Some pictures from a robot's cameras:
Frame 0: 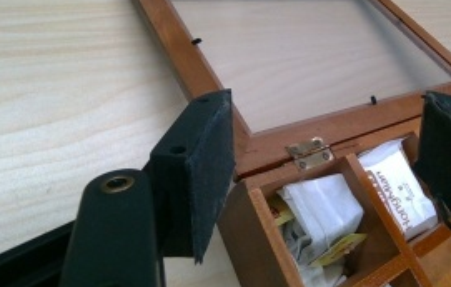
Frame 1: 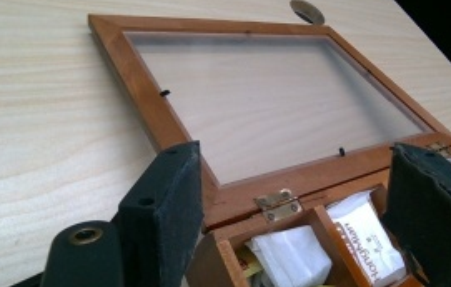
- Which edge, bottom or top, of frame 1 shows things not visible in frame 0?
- Top.
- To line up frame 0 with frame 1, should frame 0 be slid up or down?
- Down.
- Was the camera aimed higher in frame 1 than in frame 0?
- Yes.
